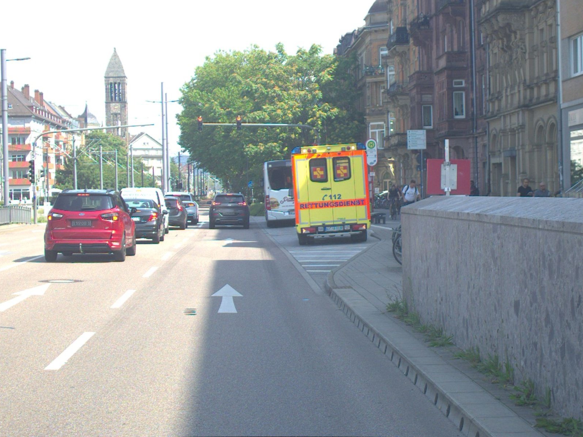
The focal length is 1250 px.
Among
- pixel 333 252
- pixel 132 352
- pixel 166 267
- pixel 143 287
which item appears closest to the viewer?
pixel 132 352

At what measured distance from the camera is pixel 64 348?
40.8ft

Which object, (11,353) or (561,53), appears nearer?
(11,353)

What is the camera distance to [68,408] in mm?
8993

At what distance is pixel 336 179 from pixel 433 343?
22967 mm

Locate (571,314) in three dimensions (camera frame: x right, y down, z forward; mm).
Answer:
(1725, 588, 7712)

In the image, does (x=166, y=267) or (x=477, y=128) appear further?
(x=477, y=128)

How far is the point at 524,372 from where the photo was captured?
881 cm

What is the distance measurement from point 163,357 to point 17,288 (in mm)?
8485

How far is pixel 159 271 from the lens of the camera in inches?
952

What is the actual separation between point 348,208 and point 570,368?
89.0 feet

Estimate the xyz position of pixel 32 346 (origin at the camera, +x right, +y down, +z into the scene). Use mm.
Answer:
(-2617, 1292, 12605)

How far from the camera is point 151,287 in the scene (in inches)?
805

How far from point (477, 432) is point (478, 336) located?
2886 mm

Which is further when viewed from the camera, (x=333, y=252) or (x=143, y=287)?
(x=333, y=252)

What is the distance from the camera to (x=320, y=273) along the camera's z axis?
24.0m

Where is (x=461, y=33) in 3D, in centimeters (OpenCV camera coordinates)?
(1002, -1082, 7370)

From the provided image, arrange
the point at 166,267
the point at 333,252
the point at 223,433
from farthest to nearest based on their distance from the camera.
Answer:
the point at 333,252 > the point at 166,267 > the point at 223,433

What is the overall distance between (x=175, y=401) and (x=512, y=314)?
2609 millimetres

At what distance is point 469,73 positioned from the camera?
2645 inches

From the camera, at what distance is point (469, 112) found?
229 feet

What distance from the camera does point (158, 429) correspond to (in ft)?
27.0

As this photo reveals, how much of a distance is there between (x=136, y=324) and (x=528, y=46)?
4338cm
